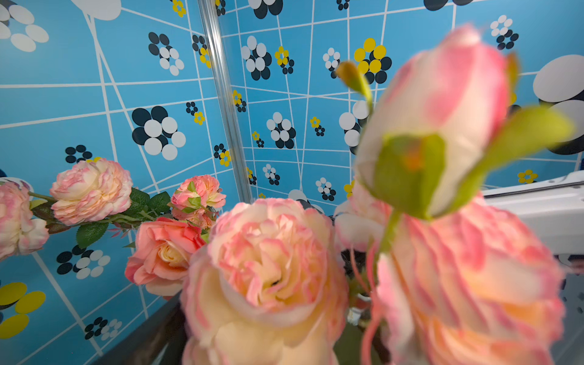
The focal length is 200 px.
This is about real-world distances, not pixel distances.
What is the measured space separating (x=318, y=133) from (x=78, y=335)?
70.8 cm

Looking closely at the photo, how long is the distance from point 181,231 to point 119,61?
45.2 centimetres

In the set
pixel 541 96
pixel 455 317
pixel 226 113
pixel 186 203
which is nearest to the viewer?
pixel 455 317

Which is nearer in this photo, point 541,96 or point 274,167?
point 541,96

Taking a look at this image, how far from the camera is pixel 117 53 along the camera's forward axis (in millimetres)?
435

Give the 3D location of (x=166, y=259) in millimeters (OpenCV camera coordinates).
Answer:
(-127, 77, 191)

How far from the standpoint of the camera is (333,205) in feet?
2.268

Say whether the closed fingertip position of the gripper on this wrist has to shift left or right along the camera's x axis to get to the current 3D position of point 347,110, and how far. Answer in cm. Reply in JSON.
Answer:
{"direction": "right", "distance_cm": 12.7}

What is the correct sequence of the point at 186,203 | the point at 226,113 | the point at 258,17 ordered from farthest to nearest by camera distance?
the point at 226,113 → the point at 258,17 → the point at 186,203

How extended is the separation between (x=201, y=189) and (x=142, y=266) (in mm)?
119

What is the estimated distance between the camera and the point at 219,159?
71.8cm

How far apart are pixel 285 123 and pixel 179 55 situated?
0.332m

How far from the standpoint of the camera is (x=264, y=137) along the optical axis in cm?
71.2

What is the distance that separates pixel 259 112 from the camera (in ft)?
2.246

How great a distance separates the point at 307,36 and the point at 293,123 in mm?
223

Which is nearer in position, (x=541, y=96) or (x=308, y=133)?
(x=541, y=96)

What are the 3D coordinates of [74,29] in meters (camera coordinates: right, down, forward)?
(-0.422, -0.245, 0.378)

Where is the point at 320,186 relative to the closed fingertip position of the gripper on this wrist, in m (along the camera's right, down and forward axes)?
(0.064, -0.004, 0.589)

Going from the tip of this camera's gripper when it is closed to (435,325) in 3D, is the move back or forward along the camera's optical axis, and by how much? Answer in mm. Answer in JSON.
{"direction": "back", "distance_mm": 31}

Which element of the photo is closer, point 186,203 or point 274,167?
point 186,203

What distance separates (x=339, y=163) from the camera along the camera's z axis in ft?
2.063

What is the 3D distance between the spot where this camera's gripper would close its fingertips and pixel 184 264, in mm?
152

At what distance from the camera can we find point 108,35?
0.419 m

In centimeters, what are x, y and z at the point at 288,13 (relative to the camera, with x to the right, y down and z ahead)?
(-3.5, -39.5, 54.3)

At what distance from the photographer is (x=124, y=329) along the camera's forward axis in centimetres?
50.8

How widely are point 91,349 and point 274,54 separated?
2.638 feet

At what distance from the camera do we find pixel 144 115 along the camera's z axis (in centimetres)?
49.2
